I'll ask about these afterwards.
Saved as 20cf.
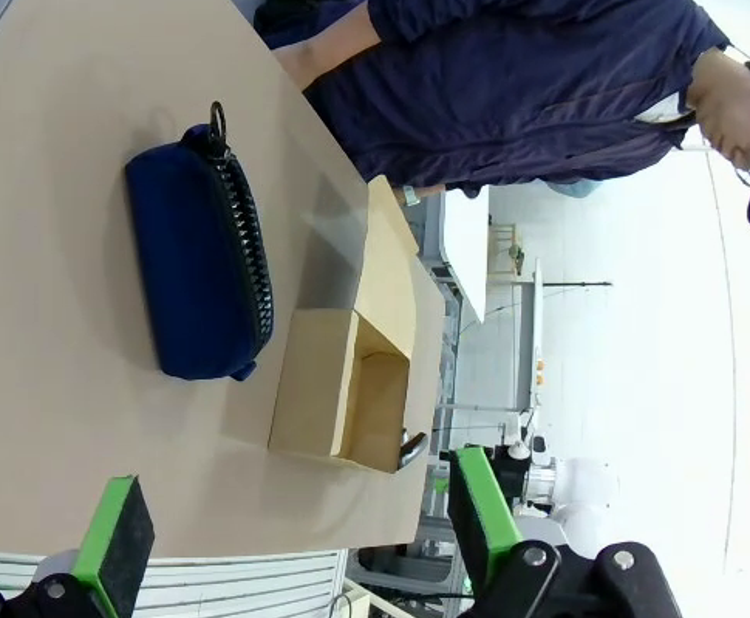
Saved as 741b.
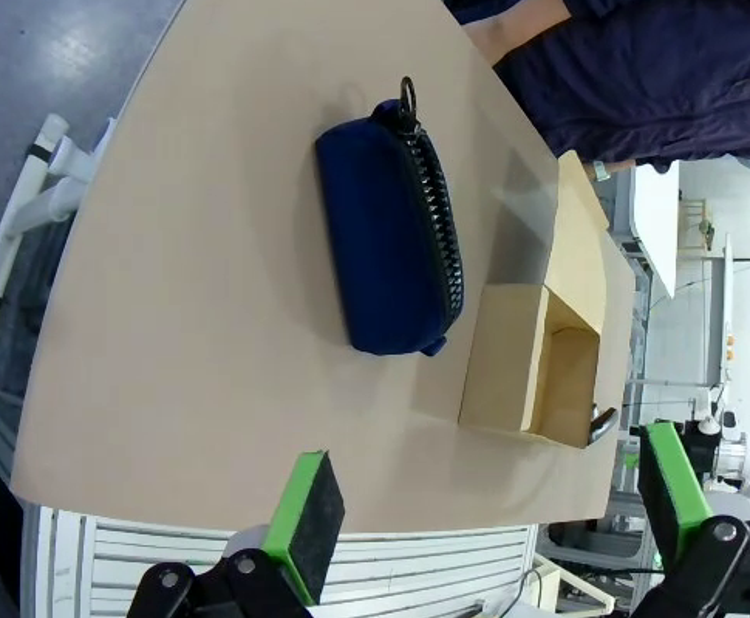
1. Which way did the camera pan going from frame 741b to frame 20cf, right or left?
right
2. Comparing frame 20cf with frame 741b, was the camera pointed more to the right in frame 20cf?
yes
